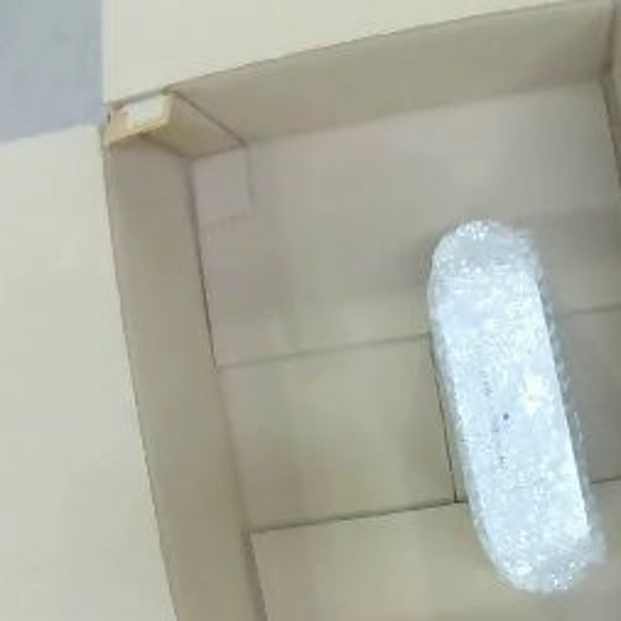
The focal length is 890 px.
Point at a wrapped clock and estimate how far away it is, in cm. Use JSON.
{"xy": [509, 403], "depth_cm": 39.3}
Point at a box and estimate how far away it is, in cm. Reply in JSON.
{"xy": [20, 445], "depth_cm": 39.0}
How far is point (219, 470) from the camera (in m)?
0.473
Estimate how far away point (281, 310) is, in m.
0.486
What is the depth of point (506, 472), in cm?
39.6
